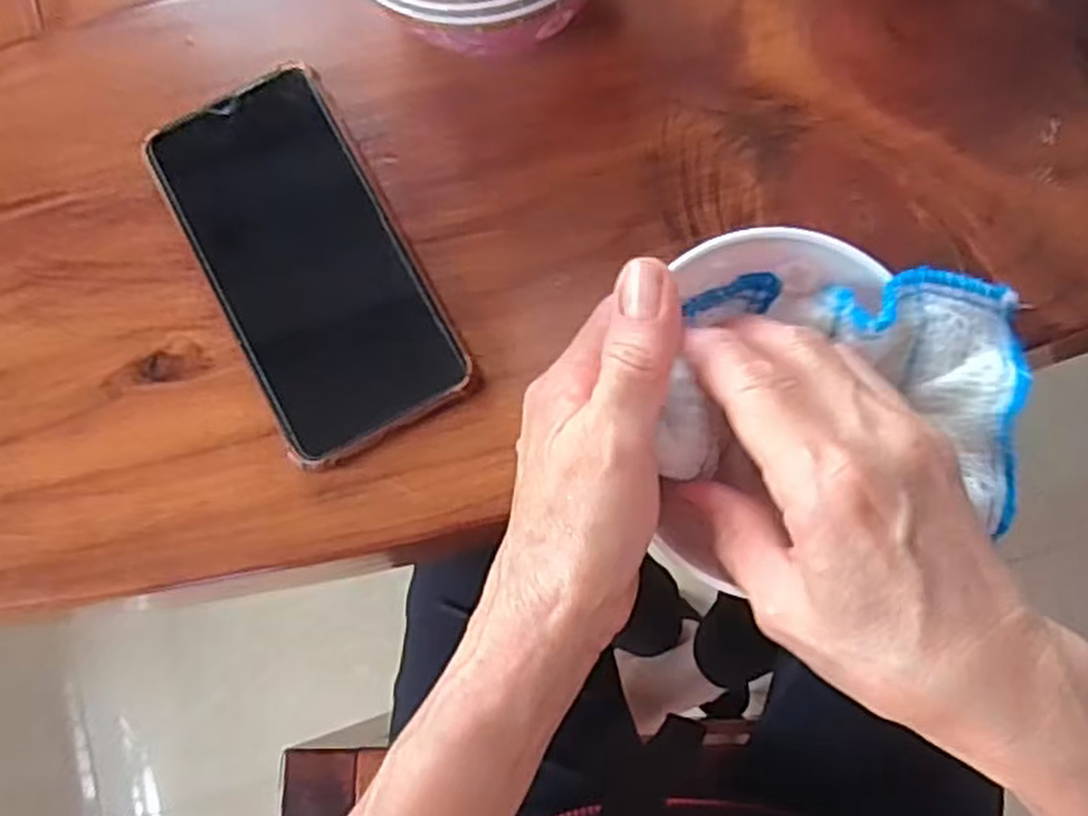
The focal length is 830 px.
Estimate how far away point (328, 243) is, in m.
0.317
